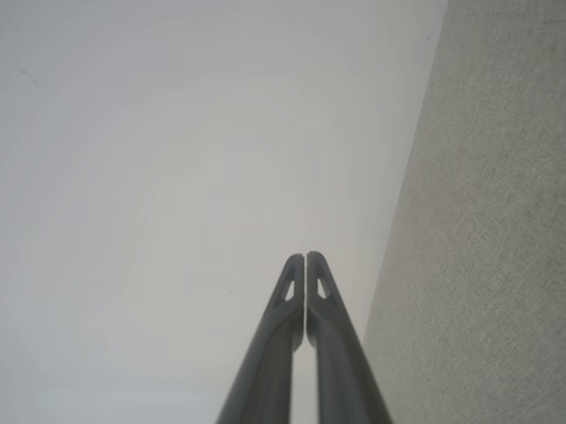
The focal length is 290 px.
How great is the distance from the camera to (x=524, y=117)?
166 millimetres

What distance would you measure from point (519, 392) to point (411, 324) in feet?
0.544

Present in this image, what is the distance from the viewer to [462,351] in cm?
22.5

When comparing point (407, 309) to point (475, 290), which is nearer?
point (475, 290)

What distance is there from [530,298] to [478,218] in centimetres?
6.9

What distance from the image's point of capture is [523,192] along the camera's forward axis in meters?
0.166

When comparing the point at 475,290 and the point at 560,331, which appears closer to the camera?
the point at 560,331

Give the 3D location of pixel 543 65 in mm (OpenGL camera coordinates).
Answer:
(148, 84, -151)

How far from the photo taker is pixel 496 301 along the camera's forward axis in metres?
0.187

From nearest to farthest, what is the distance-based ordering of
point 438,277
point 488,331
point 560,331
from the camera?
point 560,331 → point 488,331 → point 438,277

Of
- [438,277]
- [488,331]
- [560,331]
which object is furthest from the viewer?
[438,277]

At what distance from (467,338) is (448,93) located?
0.221 meters

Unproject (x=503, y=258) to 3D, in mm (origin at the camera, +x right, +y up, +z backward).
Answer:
(145, -31, -182)

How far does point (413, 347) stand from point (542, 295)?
0.662 ft

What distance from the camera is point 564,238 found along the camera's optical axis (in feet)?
0.452

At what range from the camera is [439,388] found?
257 millimetres

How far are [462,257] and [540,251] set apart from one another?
78mm

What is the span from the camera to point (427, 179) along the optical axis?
309mm

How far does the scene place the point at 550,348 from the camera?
144 millimetres

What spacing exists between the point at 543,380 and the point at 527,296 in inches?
1.80

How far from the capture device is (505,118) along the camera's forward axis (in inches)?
7.21

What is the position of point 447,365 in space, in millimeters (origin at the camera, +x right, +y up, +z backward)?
(145, -136, -245)

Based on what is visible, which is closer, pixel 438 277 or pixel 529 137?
pixel 529 137
